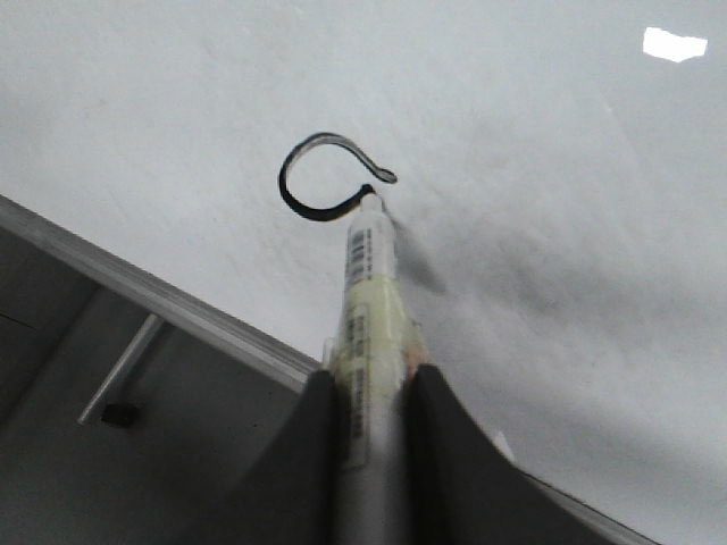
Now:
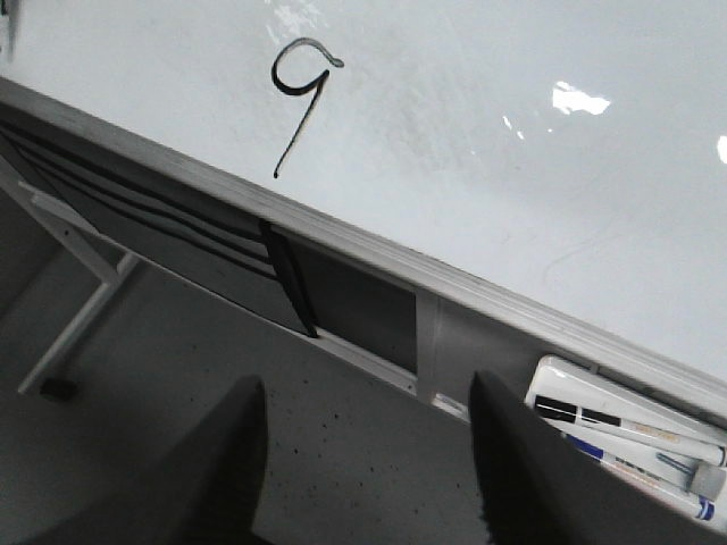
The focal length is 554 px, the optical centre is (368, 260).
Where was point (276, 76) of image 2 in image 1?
[286, 189]
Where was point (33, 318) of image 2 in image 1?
[92, 339]
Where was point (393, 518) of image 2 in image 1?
out of view
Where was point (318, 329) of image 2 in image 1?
hidden
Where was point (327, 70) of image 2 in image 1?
[369, 187]
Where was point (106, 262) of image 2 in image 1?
hidden
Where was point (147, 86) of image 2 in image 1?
[107, 191]
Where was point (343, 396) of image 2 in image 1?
hidden
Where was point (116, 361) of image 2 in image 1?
[176, 385]
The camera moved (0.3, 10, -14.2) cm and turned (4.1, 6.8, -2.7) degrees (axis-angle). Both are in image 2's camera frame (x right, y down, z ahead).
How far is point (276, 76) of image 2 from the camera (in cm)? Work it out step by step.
Same point in image 1: (286, 189)
Lens distortion: small
With the camera's turn undone = (286, 189) rotated by (-4.1, -6.8, 2.7) degrees = (221, 222)
Disparity in y = 222 - 76 = 146 px
Pixels from centre = 222 - 260 = -38 px
Depth = (focal length * move down - pixels from centre * move ahead) / disparity = (554 * 10 - (-38) * (-14.2)) / 146 = (5540 - 539.6) / 146 = 5000.4 / 146 = 34.2 cm
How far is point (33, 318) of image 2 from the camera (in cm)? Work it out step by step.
Same point in image 1: (92, 339)
Lens distortion: small
With the camera's turn undone = (92, 339) rotated by (-4.1, -6.8, 2.7) degrees = (-5, 371)
Disparity in y = 371 - 318 = 53 px
Pixels from centre = 371 - 260 = 111 px
Depth = (focal length * move down - pixels from centre * move ahead) / disparity = (554 * 10 - 111 * (-14.2)) / 53 = (5540 - (-1576.2)) / 53 = 7116.2 / 53 = 134.3 cm
